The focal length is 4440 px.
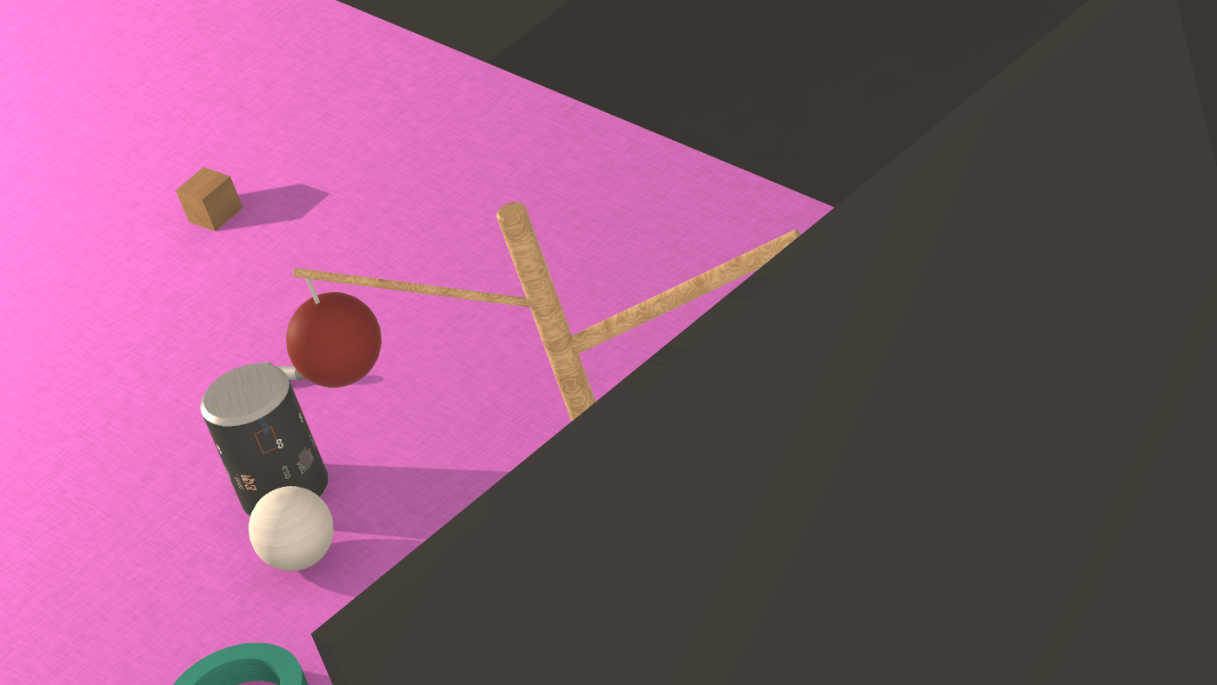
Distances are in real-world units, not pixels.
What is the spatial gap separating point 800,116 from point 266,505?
176.2 centimetres

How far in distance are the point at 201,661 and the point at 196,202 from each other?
61.2cm

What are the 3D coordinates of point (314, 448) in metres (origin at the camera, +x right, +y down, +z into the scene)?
(-0.235, 0.085, 3.548)

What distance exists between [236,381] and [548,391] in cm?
25.6

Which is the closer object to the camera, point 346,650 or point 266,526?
point 346,650

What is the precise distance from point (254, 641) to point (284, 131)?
695 millimetres

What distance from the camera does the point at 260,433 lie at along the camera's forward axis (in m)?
3.50

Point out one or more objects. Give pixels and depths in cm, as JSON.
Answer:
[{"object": "block", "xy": [209, 199], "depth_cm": 388.8}, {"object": "ball", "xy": [334, 340], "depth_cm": 306.3}]

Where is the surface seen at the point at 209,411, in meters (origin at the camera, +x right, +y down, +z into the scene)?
(-0.315, 0.055, 3.506)

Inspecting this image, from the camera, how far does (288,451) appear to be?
3.52 meters

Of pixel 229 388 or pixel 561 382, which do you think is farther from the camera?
pixel 229 388

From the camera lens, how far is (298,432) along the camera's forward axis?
3.52 meters

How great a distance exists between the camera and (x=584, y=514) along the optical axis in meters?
2.92

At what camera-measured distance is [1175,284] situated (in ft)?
10.67

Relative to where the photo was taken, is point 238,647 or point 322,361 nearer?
point 322,361

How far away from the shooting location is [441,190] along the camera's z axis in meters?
3.85

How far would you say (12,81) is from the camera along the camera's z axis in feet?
13.76

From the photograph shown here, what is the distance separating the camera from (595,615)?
9.687ft
